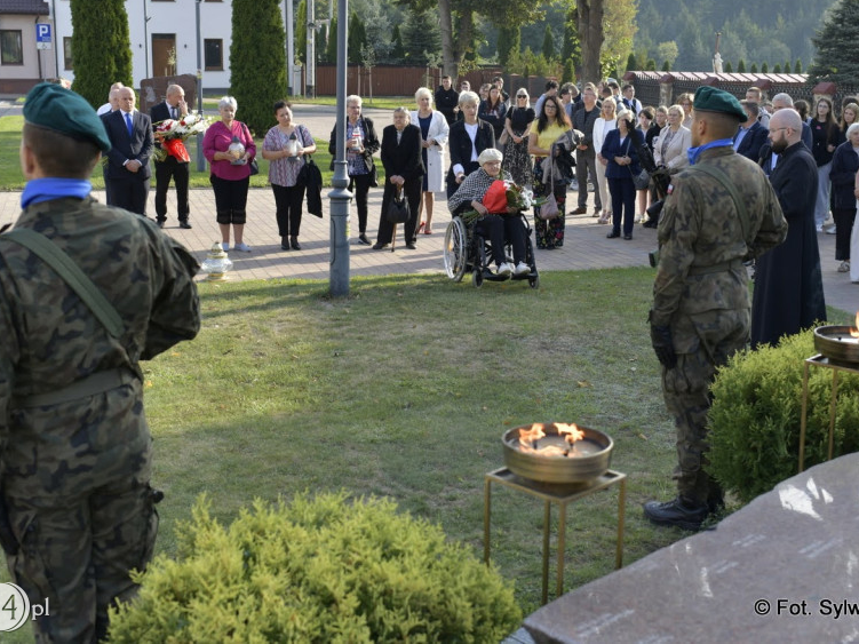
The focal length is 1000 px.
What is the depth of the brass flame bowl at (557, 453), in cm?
328.3
